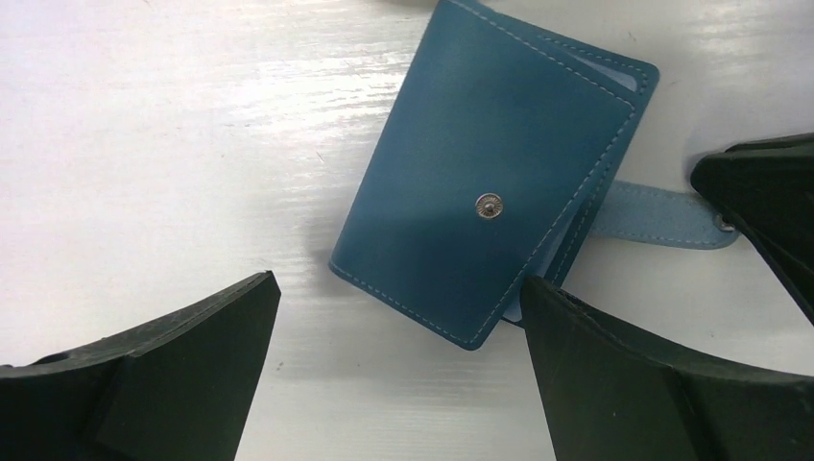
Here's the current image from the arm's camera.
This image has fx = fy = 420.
- In image terms, is the card holder seen at (518, 106) left of the end effector? Reply YES or NO.
- NO.
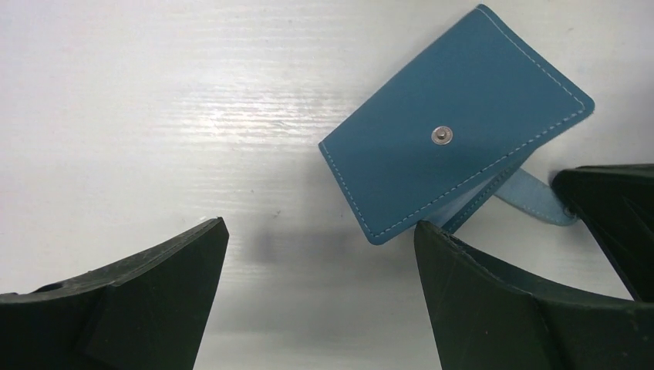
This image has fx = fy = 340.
- In image terms, is the card holder seen at (426, 150) left of the end effector? Reply YES or NO.
- NO.
